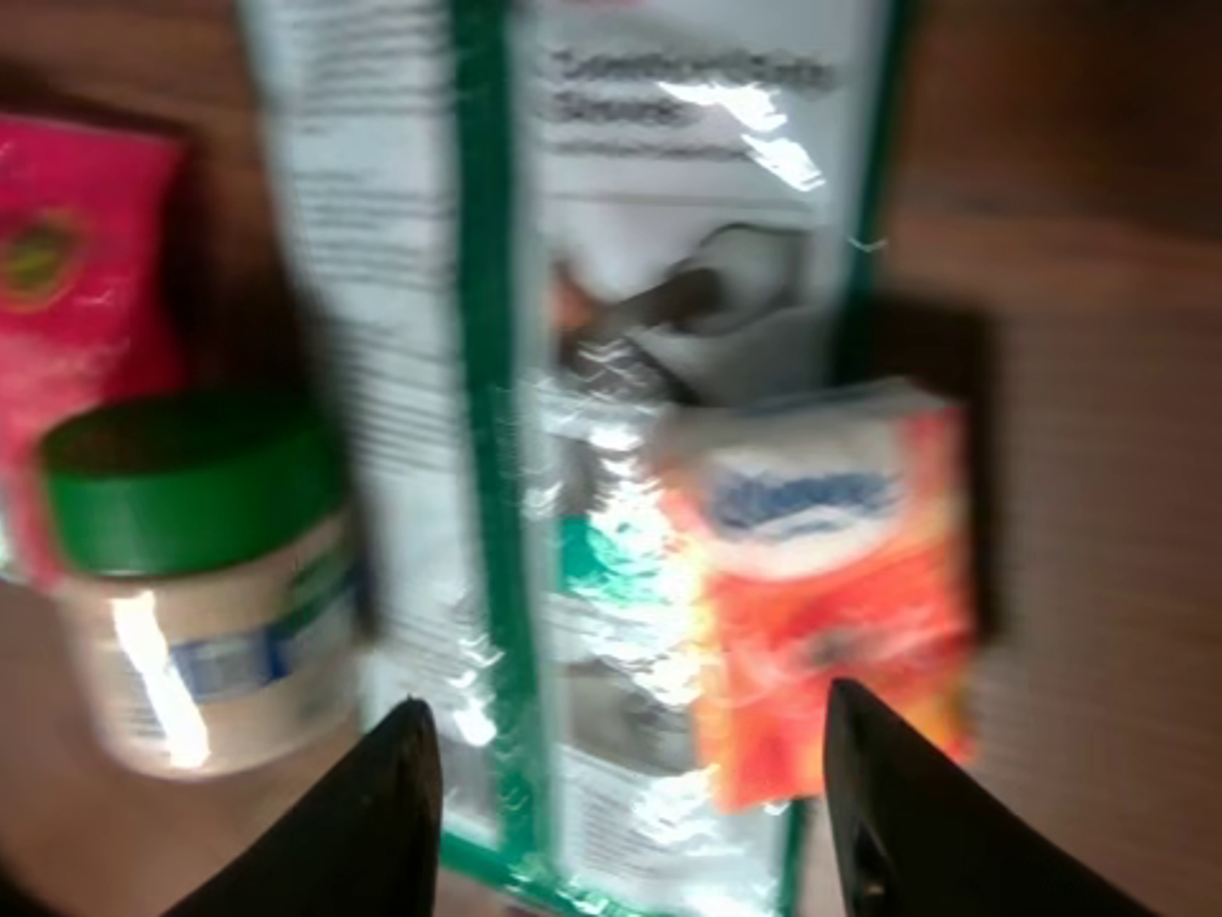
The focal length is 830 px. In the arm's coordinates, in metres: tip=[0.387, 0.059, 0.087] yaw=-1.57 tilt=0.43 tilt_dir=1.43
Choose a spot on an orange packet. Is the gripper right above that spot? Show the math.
Orange packet: pixel (813, 495)
Spot straight below the gripper: (741, 559)
Error right in the picture ≈ 0.009 m
Error up in the picture ≈ 0.011 m
Picture right, in the arm's axes = (cos(yaw), sin(yaw)) = (cos(-1.57), sin(-1.57)) = (0.001, -1.000)
Picture up, in the arm's axes = (-sin(yaw), cos(yaw)) = (1.000, 0.001)
Move = error right × picture right + error up × picture up = 0.009 × (0.001, -1.000) + 0.011 × (1.000, 0.001) = (0.011, -0.009) m
Target = tip + move = (0.387, 0.059) + (0.011, -0.009) = (0.398, 0.050) m
Length of the move = √(0.011² + (-0.009)²) = 0.014 m
Lined up (within 0.02 m)? 0.014 < 0.02, so yes
